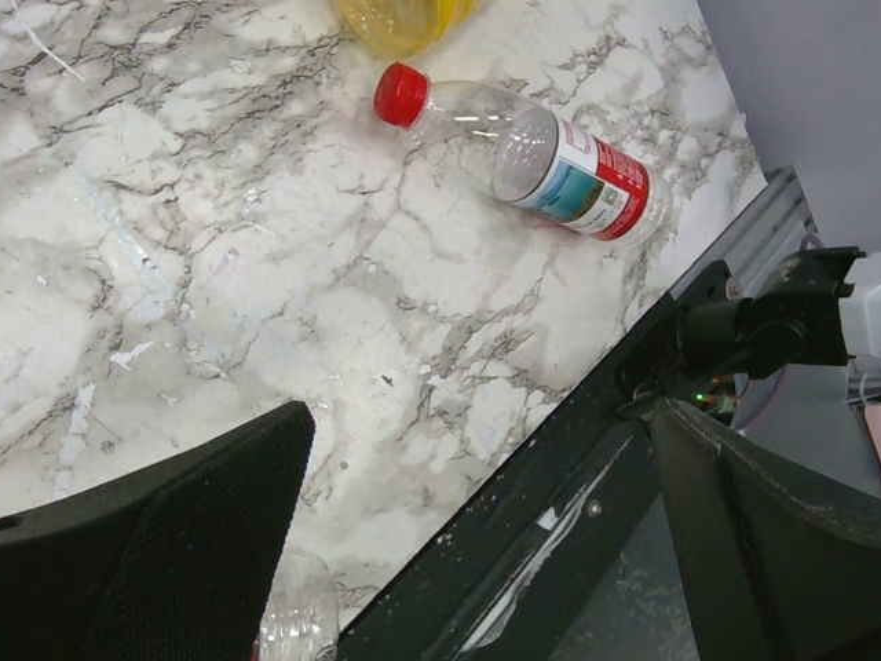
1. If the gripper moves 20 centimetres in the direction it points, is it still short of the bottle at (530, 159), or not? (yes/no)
yes
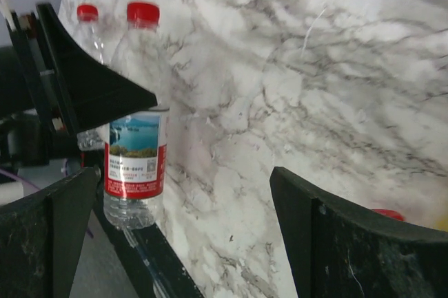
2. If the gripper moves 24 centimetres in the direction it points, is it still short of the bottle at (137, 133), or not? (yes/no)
no
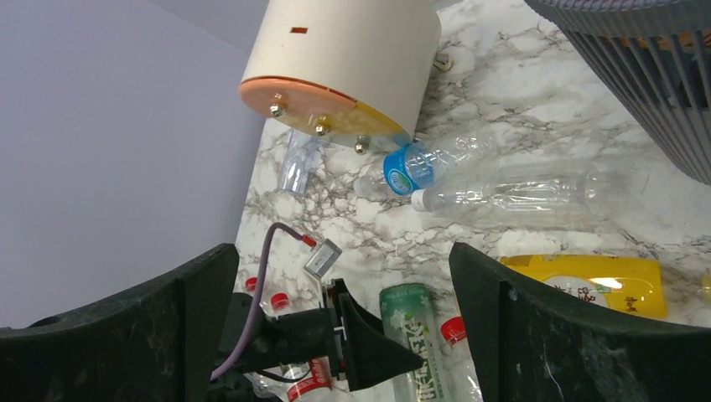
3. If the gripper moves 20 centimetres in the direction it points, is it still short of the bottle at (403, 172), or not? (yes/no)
yes
